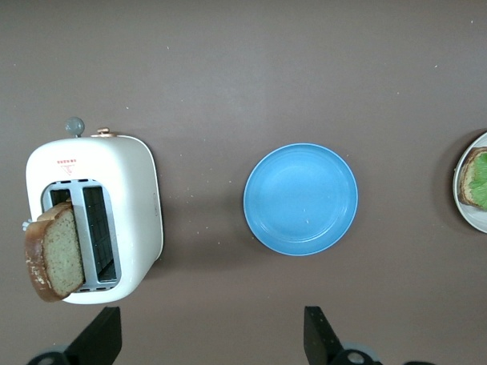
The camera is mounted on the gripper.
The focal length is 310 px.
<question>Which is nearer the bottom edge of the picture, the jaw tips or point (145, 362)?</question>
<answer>Point (145, 362) is nearer the bottom of the picture than the jaw tips.</answer>
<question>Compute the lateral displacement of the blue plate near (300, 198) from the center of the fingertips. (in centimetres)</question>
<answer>12.9 cm to the right or so.</answer>
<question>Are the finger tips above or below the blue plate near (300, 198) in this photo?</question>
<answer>In the photo, the finger tips are below the blue plate near (300, 198).</answer>
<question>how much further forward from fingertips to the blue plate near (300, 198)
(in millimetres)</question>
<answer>It's 393 mm.</answer>
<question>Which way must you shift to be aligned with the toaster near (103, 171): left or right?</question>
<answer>Hmm, left.</answer>
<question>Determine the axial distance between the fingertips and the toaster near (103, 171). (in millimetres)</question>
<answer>229 mm or so.</answer>
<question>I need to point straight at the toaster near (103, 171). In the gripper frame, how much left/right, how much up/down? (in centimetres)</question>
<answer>Move the gripper 15.2 cm to the left and 7.3 cm up.</answer>
